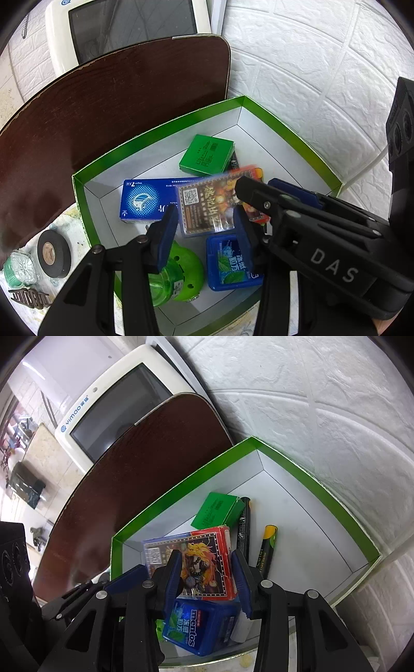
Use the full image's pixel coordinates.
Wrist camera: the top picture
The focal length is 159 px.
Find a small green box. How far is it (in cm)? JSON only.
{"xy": [207, 154], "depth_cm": 21.0}
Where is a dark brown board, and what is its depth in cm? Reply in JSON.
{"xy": [115, 103], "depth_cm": 13.1}
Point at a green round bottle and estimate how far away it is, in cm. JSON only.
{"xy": [178, 271], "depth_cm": 10.4}
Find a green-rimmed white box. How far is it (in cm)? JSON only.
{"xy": [160, 124], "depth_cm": 19.2}
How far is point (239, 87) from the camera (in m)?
0.234
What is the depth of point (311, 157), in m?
0.188
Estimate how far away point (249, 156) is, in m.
0.253
